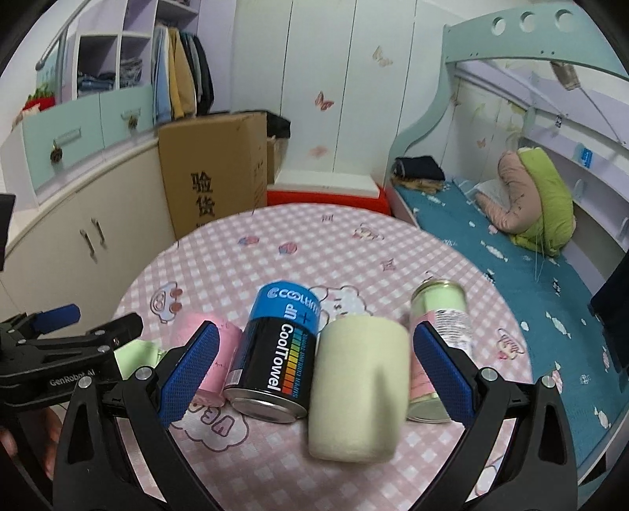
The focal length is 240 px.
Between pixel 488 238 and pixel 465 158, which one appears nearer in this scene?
pixel 488 238

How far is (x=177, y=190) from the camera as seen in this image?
965mm

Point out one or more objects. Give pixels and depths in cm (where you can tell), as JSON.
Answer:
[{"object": "blue-black CoolTowel can", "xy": [274, 353], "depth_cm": 16.0}, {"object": "green spray can", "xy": [444, 331]}, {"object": "cream mug", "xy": [357, 386], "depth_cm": 14.4}, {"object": "bed", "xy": [491, 236], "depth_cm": 104.1}]

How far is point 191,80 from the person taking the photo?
2.918 ft

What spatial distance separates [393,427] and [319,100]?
1632 mm

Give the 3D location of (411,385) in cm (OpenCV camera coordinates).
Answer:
(7.5, 10.0, 15.7)

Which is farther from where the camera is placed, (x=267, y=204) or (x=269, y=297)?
(x=267, y=204)

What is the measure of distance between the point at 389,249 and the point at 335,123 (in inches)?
52.99

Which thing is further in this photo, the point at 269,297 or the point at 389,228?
the point at 389,228

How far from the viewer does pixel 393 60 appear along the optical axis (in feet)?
3.66

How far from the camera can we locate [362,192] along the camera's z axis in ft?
4.57

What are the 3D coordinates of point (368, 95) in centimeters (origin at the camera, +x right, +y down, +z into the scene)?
(34.4, -102.9, 129.0)

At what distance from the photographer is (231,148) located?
0.85 meters

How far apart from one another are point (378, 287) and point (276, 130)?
1.25 metres

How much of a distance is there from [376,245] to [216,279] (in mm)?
252

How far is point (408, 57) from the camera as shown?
1.09m

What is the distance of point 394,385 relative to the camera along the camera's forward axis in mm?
137

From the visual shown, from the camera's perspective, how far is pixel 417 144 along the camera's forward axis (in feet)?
4.78
